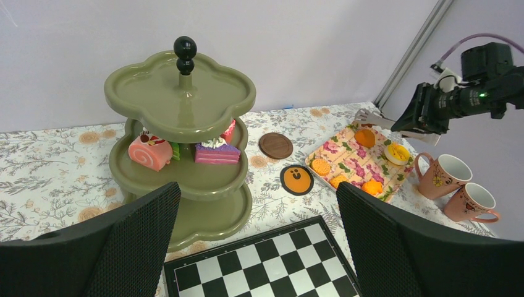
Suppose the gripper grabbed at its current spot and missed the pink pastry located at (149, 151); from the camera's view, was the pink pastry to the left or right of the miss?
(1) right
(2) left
2
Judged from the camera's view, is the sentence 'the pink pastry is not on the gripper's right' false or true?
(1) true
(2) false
1
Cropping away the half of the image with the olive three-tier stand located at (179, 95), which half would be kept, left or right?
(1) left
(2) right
2
